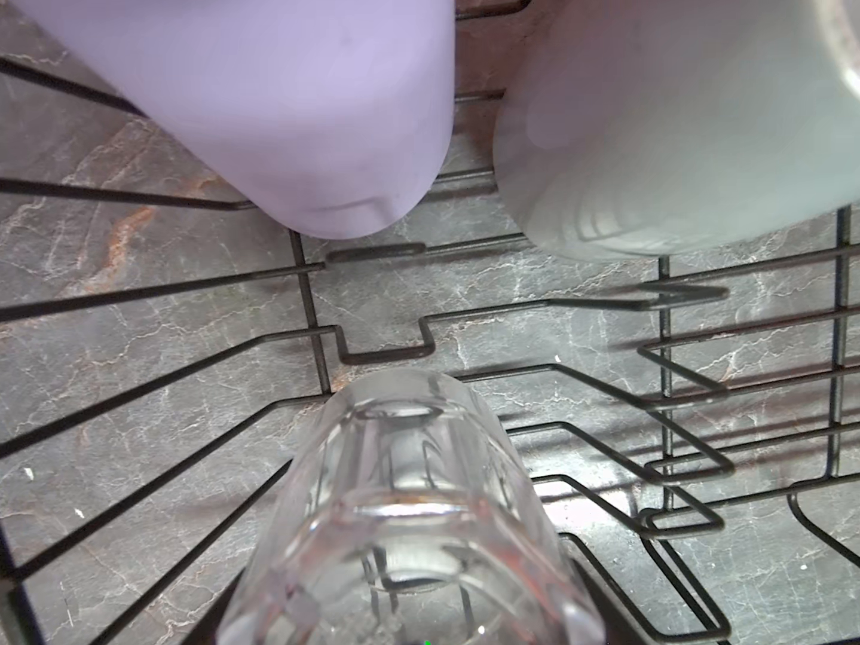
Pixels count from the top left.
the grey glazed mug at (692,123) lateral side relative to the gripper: right
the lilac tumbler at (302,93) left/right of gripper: left
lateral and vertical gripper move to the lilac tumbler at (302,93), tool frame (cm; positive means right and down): (-1.6, -9.4)
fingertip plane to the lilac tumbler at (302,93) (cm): 1.0
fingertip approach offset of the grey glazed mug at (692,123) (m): 0.022
